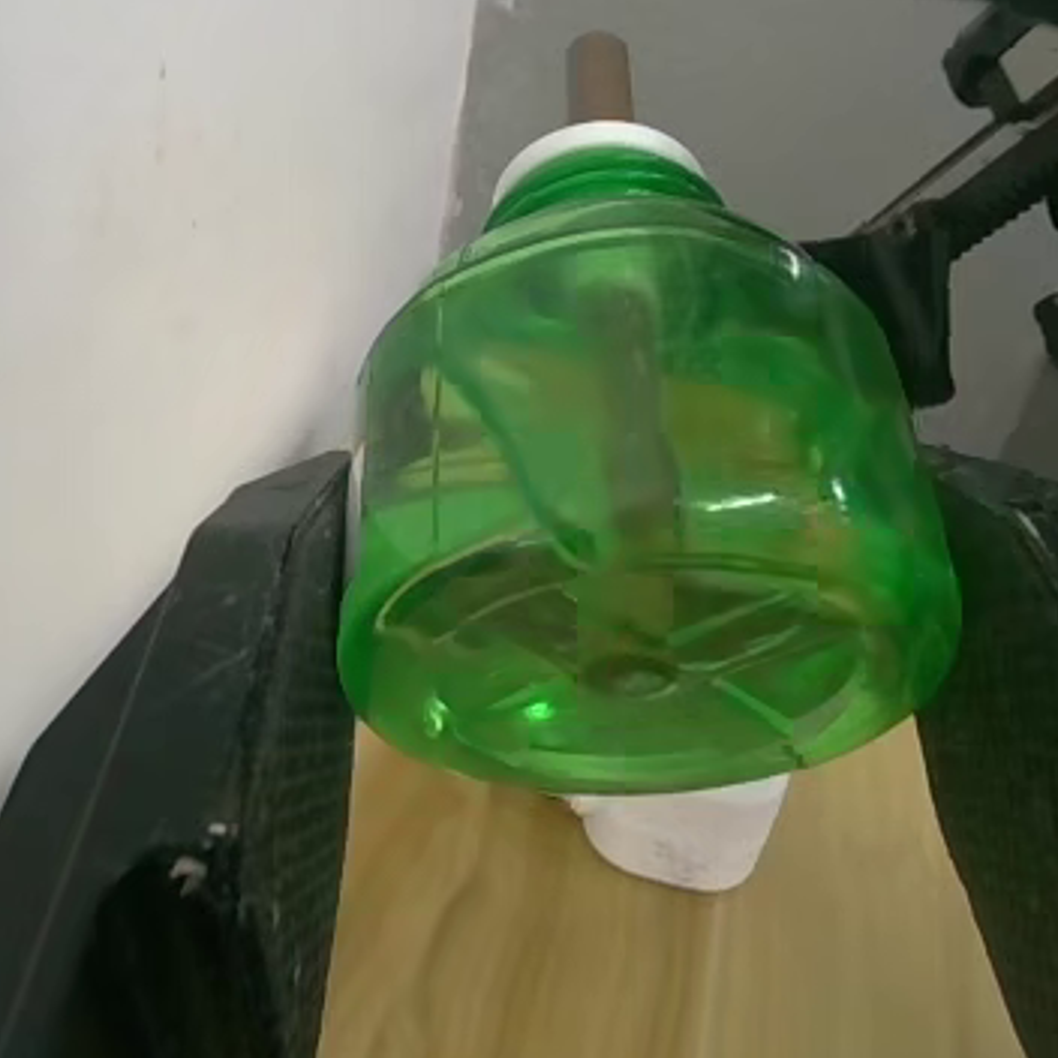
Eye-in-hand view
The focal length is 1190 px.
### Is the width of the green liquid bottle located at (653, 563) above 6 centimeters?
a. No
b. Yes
a

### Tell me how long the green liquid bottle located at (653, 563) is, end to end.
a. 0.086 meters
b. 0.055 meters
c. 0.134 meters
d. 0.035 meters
b

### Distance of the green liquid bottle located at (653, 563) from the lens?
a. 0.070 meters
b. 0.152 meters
a

